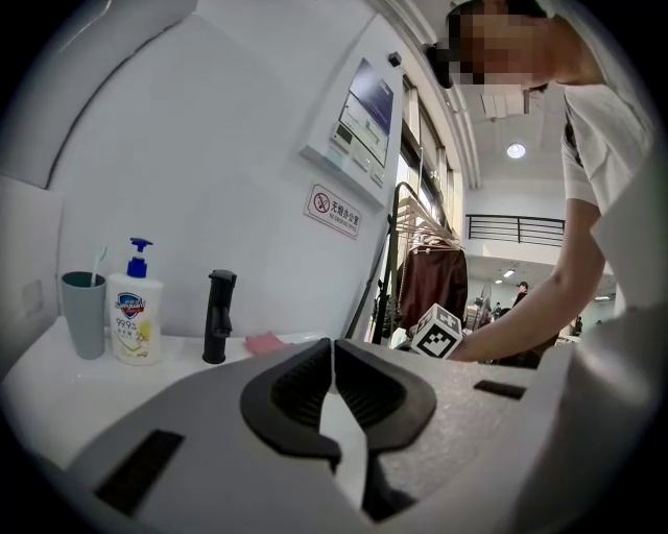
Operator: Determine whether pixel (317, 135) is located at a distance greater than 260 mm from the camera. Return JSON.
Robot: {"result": true}
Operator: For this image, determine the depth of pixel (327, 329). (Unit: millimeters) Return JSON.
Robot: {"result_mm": 567}
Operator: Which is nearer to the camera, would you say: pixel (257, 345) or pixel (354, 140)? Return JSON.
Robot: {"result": "pixel (257, 345)"}
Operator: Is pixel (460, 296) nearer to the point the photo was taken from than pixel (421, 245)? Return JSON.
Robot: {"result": true}
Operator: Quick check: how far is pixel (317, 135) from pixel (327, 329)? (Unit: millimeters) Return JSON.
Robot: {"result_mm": 663}
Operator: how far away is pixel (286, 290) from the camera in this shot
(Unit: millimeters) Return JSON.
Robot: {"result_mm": 443}
